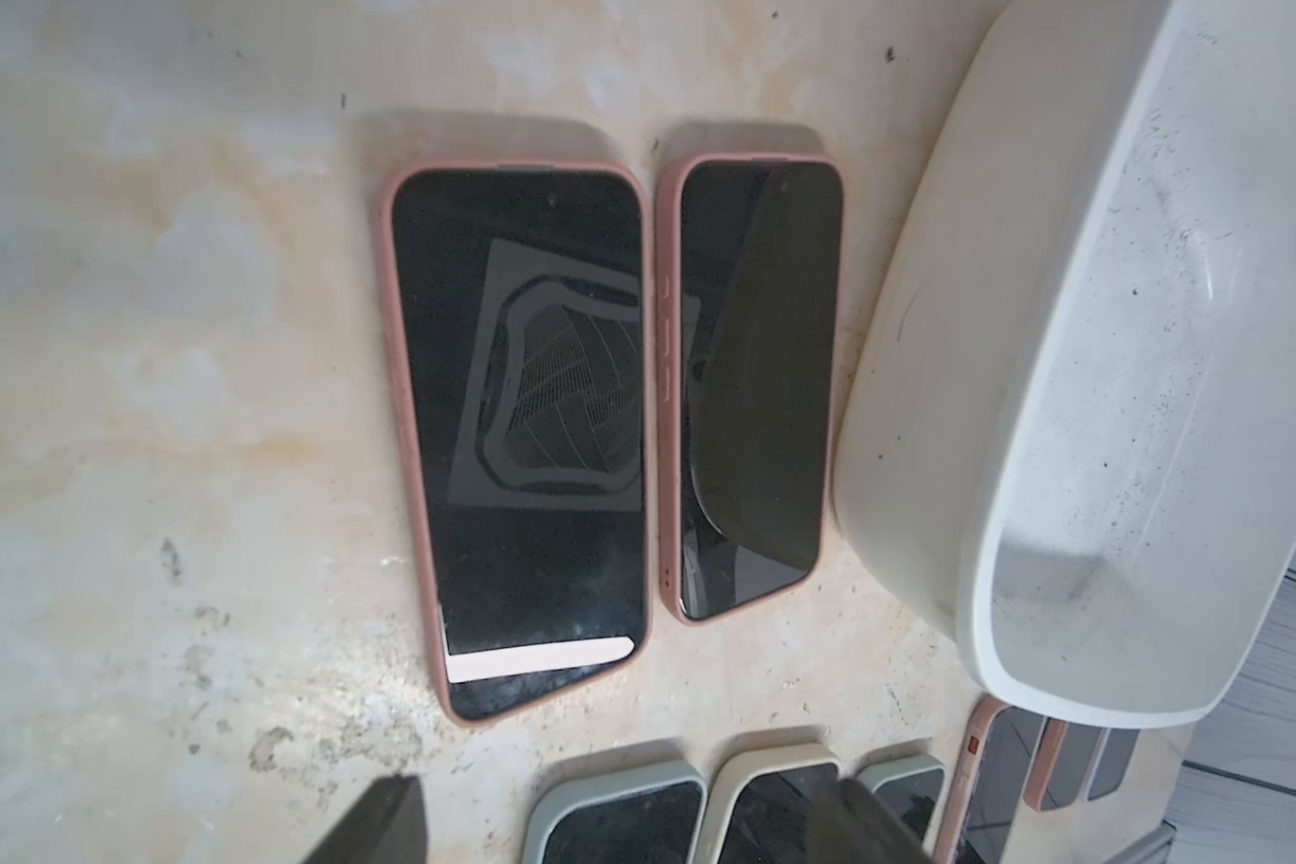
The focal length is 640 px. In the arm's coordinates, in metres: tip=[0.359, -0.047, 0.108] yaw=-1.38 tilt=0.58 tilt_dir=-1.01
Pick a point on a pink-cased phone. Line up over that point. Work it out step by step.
Pink-cased phone: at (435, 162)
Where the gripper would land: (414, 545)
Gap right in the picture ≈ 0.013 m
Gap up in the picture ≈ 0.091 m
Picture right, in the arm's axes = (cos(yaw), sin(yaw)) = (cos(-1.38), sin(-1.38)) = (0.190, -0.982)
Picture up, in the arm's axes = (-sin(yaw), cos(yaw)) = (0.982, 0.190)
Move = gap right * picture right + gap up * picture up = 0.013 * (0.190, -0.982) + 0.091 * (0.982, 0.190) = (0.092, 0.005) m
Target = tip + move = (0.359, -0.047) + (0.092, 0.005) = (0.451, -0.042) m
Length of the move = sqrt(0.092^2 + 0.005^2) = 0.092 m
Lined up to begin with (within 0.02 m)? 0.092 >= 0.02, so no
